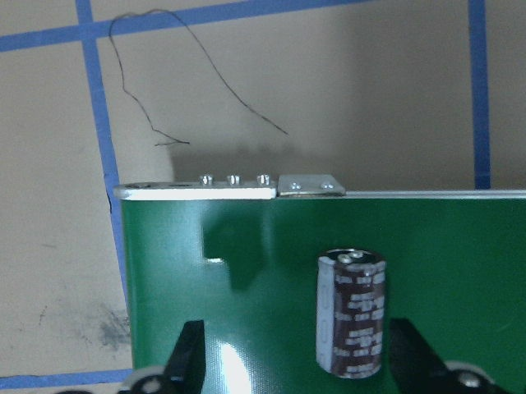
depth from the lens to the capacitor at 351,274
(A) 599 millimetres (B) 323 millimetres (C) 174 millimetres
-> C
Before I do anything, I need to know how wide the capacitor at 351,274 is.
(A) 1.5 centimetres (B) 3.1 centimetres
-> B
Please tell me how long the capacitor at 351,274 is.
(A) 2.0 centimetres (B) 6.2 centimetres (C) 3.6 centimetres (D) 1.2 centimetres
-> B
